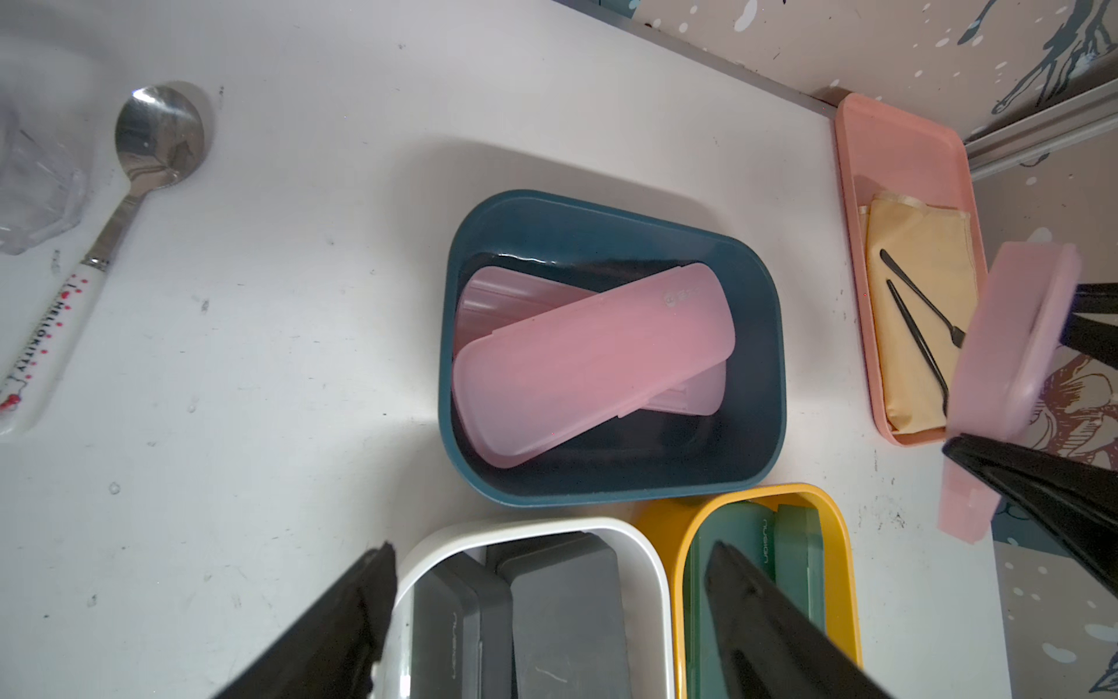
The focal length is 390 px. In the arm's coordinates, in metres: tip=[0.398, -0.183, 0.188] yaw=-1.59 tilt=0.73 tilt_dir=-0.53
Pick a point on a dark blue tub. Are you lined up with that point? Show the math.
Dark blue tub: pixel (605, 218)
Going straight down, the gripper lands at: (464, 484)
Gap right in the image: about 0.087 m
Gap up in the image: about 0.148 m
Image right, in the arm's axes = (cos(yaw), sin(yaw)) = (cos(-1.59), sin(-1.59)) = (-0.019, -1.000)
Image up, in the arm's axes = (-sin(yaw), cos(yaw)) = (1.000, -0.019)
Move = gap right * image right + gap up * image up = 0.087 * (-0.019, -1.000) + 0.148 * (1.000, -0.019) = (0.146, -0.090) m
Target = tip + move = (0.398, -0.183) + (0.146, -0.090) = (0.544, -0.273) m
Length of the move = sqrt(0.146^2 + (-0.090)^2) = 0.172 m
Lined up (within 0.02 m)? 0.172 >= 0.02, so no
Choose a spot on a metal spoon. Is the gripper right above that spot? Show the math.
Metal spoon: pixel (160, 138)
Going straight down, the gripper lands at: (464, 484)
Gap right in the image: about -0.153 m
Gap up in the image: about 0.165 m
Image right, in the arm's axes = (cos(yaw), sin(yaw)) = (cos(-1.59), sin(-1.59)) = (-0.019, -1.000)
Image up, in the arm's axes = (-sin(yaw), cos(yaw)) = (1.000, -0.019)
Move = gap right * image right + gap up * image up = -0.153 * (-0.019, -1.000) + 0.165 * (1.000, -0.019) = (0.168, 0.150) m
Target = tip + move = (0.398, -0.183) + (0.168, 0.150) = (0.566, -0.033) m
Length of the move = sqrt(0.168^2 + 0.150^2) = 0.225 m
Lined up (within 0.02 m)? 0.225 >= 0.02, so no
